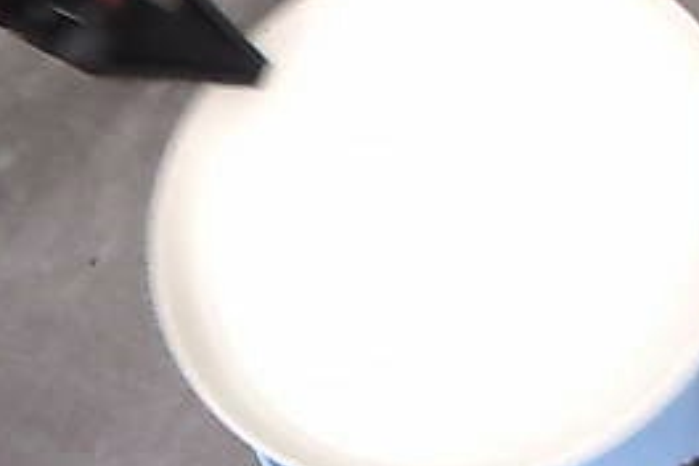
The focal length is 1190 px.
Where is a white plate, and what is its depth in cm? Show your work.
Position in the image: (462, 210)
Edges: (241, 436), (673, 3)
Span in pixels = sqrt((673 - 241)**2 + (436 - 3)**2) = 612 px
Physical span ~ 19.4 cm
Distance = focal length * physical span / span in pixels = 1190 * 19.4 / 612 = 37.7 cm
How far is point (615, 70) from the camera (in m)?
0.389
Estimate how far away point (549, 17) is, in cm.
40.1
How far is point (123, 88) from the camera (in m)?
0.565
